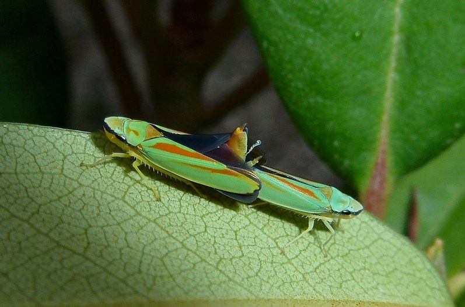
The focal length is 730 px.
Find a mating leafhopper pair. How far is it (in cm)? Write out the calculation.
Location: (226, 170)
Edges: (104, 128), (359, 212)
Span in pixels = sqrt((359 - 104)**2 + (212 - 128)**2) = 268 px
Actual span ~ 1.5 cm
Depth = focal length * actual span / span in pixels = 730 * 1.5 / 268 = 4.1 cm
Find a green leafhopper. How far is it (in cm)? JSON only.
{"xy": [182, 157], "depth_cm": 3.9}
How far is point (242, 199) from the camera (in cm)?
3.7
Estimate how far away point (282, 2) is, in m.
0.038
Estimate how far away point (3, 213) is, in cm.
3.2
